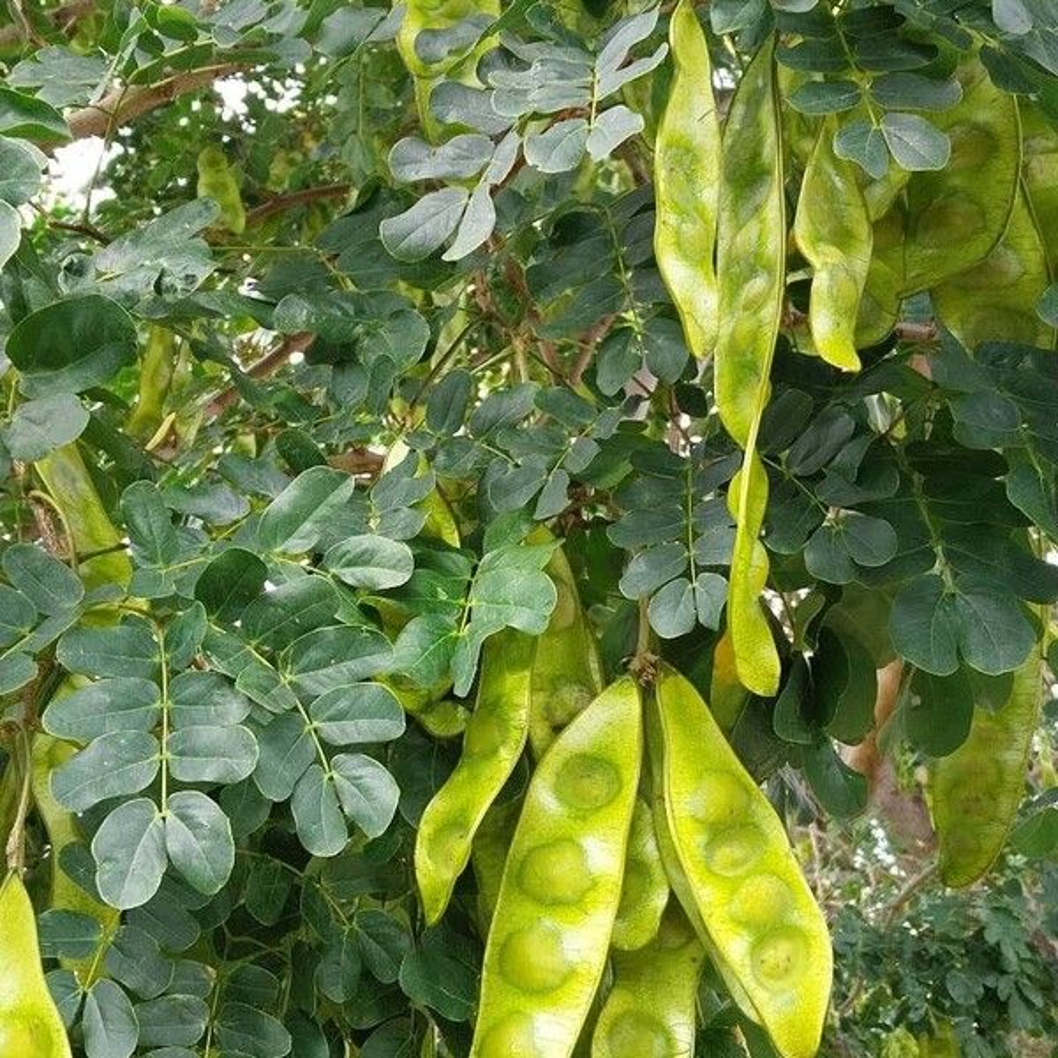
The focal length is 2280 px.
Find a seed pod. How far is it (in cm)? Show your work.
Location: (748, 341)
Endpoints: (748, 685), (769, 39)
Size in the image = √((769 - 748)² + (685 - 39)²) = 646 px
Actual size ≈ 21.8 cm
Distance = focal length · actual size / size in the image = 2280 · 21.8 / 646 = 76.9 cm
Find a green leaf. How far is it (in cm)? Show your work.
Location: (104, 709)
Endpoints: (44, 722), (159, 697)
Size in the image = √((159 - 44)² + (722 - 697)²) = 118 px
Actual size ≈ 3.8 cm
Distance = focal length · actual size / size in the image = 2280 · 3.8 / 118 = 73.4 cm
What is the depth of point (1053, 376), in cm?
81.5
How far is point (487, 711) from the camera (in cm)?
81.5
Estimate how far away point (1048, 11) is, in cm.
73.4
